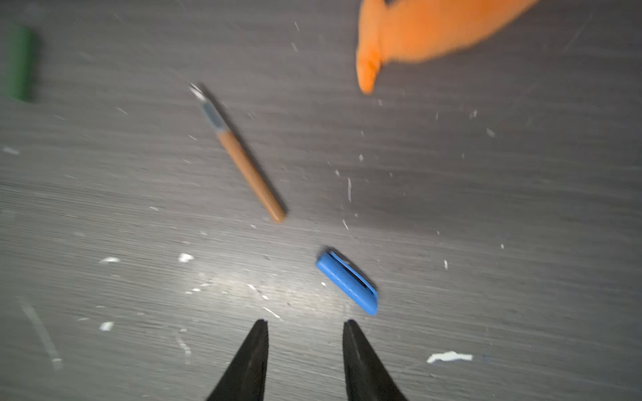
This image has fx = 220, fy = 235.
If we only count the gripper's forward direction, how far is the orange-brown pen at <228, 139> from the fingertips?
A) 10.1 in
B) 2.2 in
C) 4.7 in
C
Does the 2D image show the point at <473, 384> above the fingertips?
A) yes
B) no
B
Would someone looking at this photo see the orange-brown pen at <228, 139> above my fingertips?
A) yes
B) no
A
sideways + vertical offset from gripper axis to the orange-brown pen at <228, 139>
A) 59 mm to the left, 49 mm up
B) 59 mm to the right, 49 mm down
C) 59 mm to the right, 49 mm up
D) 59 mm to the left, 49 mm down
A
